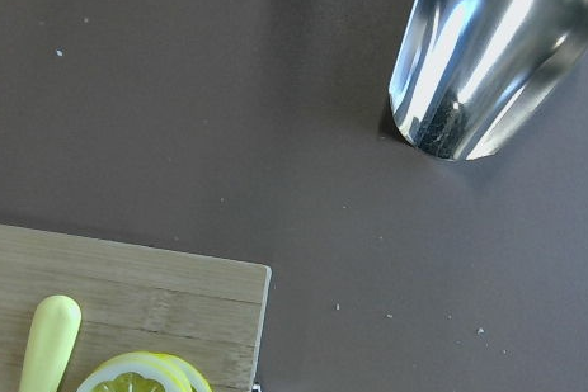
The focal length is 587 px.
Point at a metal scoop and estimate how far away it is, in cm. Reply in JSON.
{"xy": [503, 46], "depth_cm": 31.5}
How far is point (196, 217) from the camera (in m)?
0.32
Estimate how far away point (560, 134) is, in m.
0.34
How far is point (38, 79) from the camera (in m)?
0.32
